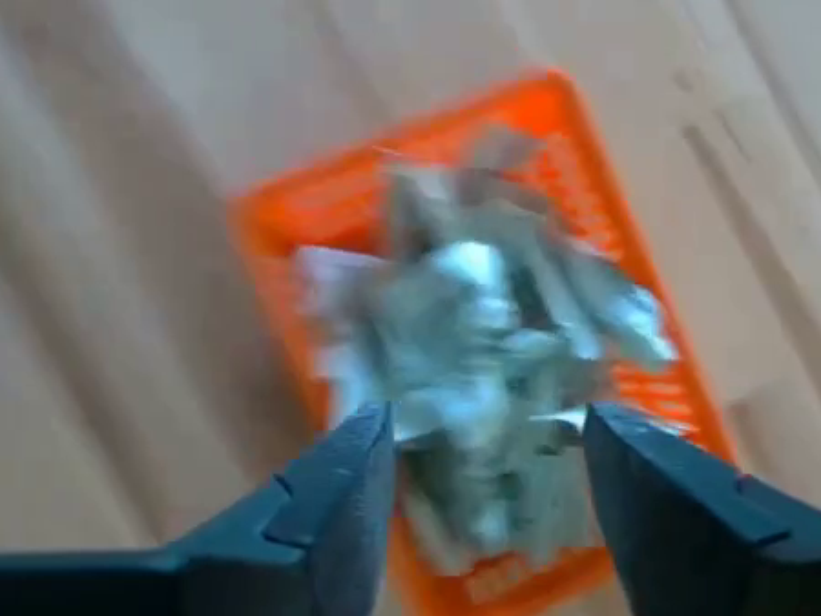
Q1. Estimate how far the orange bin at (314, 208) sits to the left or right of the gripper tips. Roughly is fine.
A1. Left by 5 centimeters.

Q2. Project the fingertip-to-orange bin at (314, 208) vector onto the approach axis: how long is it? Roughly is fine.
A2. 9 centimeters.

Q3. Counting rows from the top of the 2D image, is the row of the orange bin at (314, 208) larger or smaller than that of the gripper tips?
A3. Smaller.

